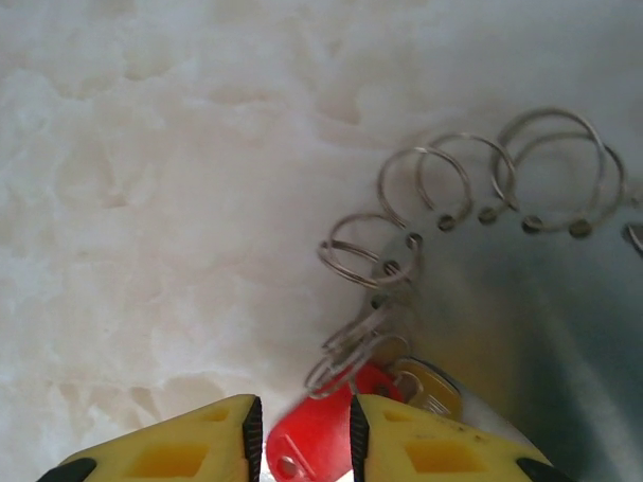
**What's the hand-relative offset to the red key?
a. right 0.0 inches, up 0.9 inches and forward 0.5 inches
b. right 0.0 inches, down 0.9 inches and forward 0.5 inches**
b

